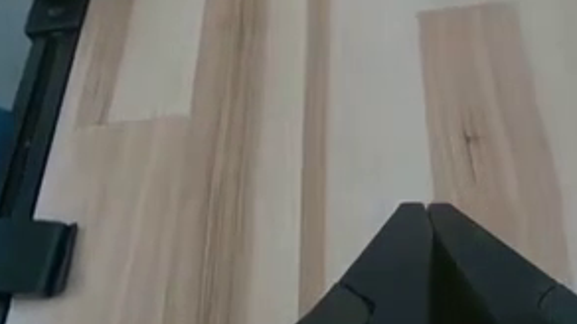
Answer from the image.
measured depth of the spot at pixel (x=346, y=283) (cm) = 7.6
the spot at pixel (x=526, y=216) camera range (cm) = 19.4
nearer item, the spot at pixel (x=323, y=273) vs the spot at pixel (x=66, y=184) = spot at pixel (x=323, y=273)
larger camera distance the spot at pixel (x=14, y=28) or the spot at pixel (x=522, y=321) = spot at pixel (x=14, y=28)
the spot at pixel (x=423, y=0) camera distance (cm) = 24.4
direct distance the spot at pixel (x=346, y=283)–the spot at pixel (x=522, y=321) (cm) = 2.0
the spot at pixel (x=14, y=28) distance from the spot at pixel (x=423, y=0) (cm) = 155.6
